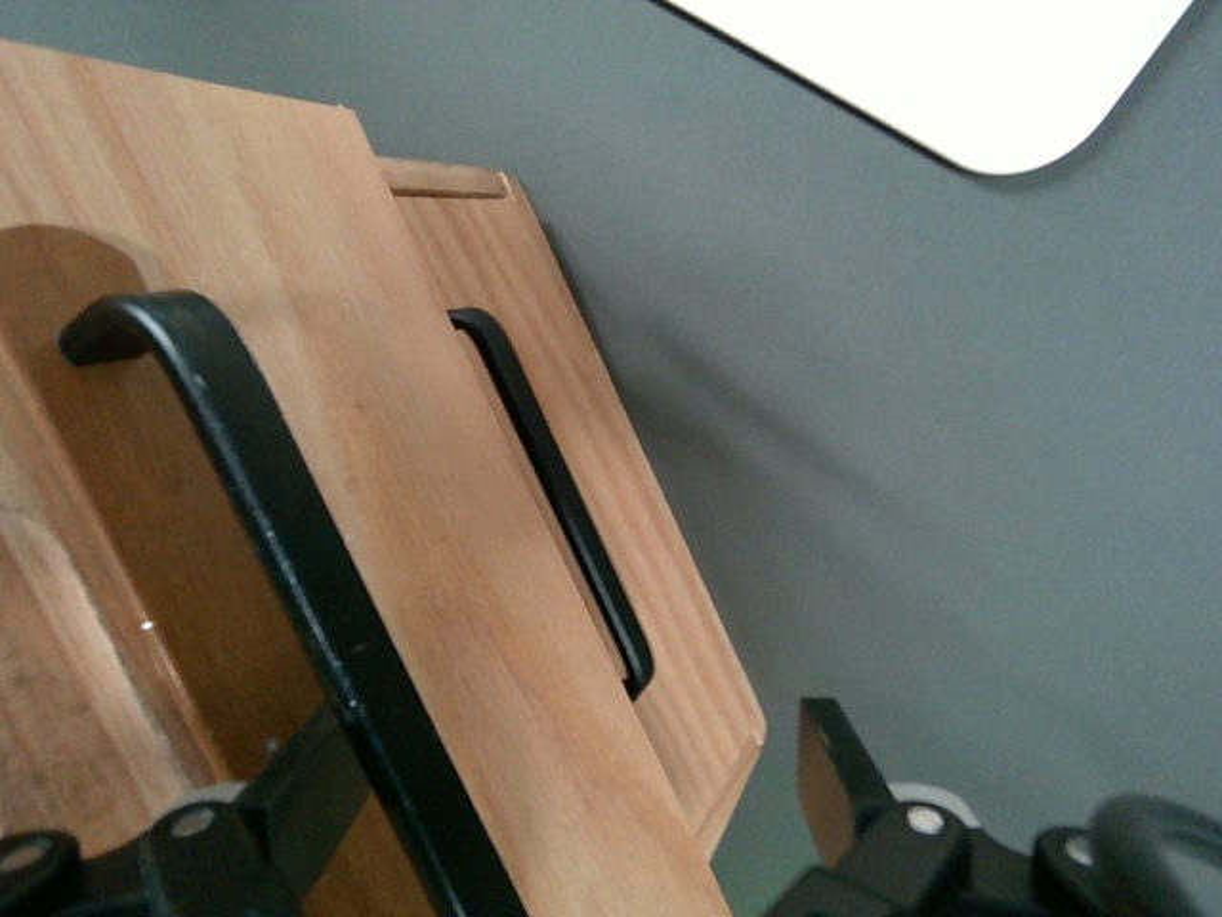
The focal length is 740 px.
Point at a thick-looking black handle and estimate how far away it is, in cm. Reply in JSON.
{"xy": [231, 405], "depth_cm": 11.5}
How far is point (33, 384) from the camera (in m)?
0.127
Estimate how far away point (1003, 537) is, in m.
0.330
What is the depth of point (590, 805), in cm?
20.3
